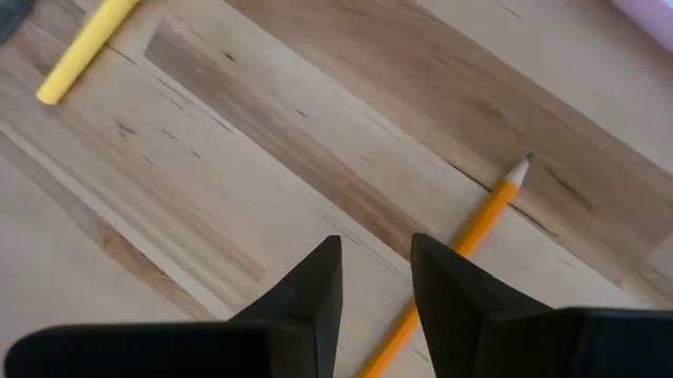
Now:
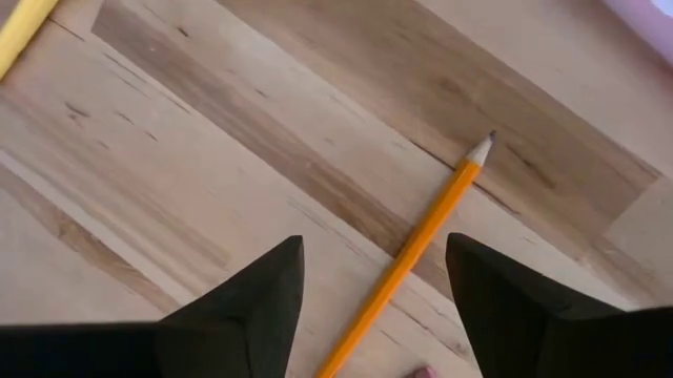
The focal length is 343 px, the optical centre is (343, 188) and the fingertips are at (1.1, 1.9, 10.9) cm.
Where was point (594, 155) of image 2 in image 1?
[636, 179]
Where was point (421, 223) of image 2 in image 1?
[457, 242]
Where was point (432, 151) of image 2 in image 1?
[468, 172]
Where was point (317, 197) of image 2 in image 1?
[353, 216]
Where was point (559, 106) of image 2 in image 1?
[599, 130]
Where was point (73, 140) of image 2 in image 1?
[121, 156]
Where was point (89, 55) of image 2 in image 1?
[142, 78]
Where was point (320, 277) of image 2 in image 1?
[357, 294]
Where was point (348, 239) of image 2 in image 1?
[383, 258]
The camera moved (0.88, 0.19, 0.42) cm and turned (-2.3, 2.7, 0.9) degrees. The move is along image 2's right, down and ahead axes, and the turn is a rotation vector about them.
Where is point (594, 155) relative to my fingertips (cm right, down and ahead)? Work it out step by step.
Match in image 1: (636, 179)
Lens distortion: small, but the shift is too small to rely on once the turn is undone
Depth by eye ≈ 12.4 cm
Right of the camera = (x − centre x) × depth ÷ focal length = (594 − 343) × 12.4 ÷ 343 = 9.1 cm
Down from the camera = (y − centre y) × depth ÷ focal length = (155 − 188) × 12.4 ÷ 343 = -1.2 cm
From the fingertips = (right, down, depth) − fingertips = (9.1, -1.2, 12.4) − (1.1, 1.9, 10.9) = (8.0, -3.1, 1.5) cm
Would closing now pinch that exact spot? no
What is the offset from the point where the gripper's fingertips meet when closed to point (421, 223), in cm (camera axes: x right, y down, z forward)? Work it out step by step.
Match in image 1: (457, 242)
Lens distortion: small
With the camera's turn undone = (457, 242) rotated by (2.3, -2.7, -0.9) degrees = (439, 226)
Disparity in x = 439 − 421 = 18 px
Pixels from centre = 439 − 343 = 96 px
Depth = (focal length × move right − pixels from centre × move ahead) ÷ disparity = (343 × 0.88 − 96 × 0.42) ÷ 18 = (301.84 − 40.32) ÷ 18 = 261.52 ÷ 18 = 14.5 cm
Right of the camera = (x − centre x) × depth ÷ focal length = (421 − 343) × 14.5 ÷ 343 = 3.3 cm
Down from the camera = (y − centre y) × depth ÷ focal length = (223 − 188) × 14.5 ÷ 343 = 1.5 cm
From the fingertips = (right, down, depth) − fingertips = (3.3, 1.5, 14.5) − (1.1, 1.9, 10.9) = (2.2, -0.4, 3.6) cm
Would closing now pinch that exact spot? no
